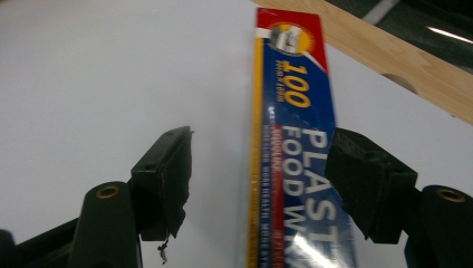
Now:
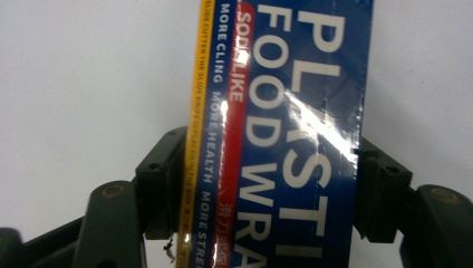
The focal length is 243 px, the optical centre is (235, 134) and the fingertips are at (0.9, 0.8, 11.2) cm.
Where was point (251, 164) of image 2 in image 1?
[289, 206]
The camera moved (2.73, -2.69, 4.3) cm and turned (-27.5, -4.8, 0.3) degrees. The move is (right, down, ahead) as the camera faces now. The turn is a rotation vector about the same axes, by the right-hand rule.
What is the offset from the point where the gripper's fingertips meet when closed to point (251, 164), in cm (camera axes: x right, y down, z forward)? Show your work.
Match in image 1: (289, 206)
Lens distortion: small
Without the rotation = (289, 206) rotated by (27.5, 4.8, -0.3) degrees = (310, 87)
Shift in y = 87 - 164 = -77 px
Pixels from centre = 87 - 134 = -47 px
Depth = (focal length * move down - pixels from centre * move ahead) / shift = (243 * (-2.69) - (-47) * 4.3) / (-77) = (-653.67 - (-202.1)) / (-77) = -451.57 / (-77) = 5.9 cm
Right of the camera = (x - centre x) * depth / focal length = (251 - 235) * 5.9 / 243 = 0.4 cm
Down from the camera = (y - centre y) * depth / focal length = (164 - 134) * 5.9 / 243 = 0.7 cm
Offset = (right, down, depth) - fingertips = (0.4, 0.7, 5.9) - (0.9, 0.8, 11.2) = (-0.5, -0.1, -5.3) cm
Is that point where the fingertips would close? no
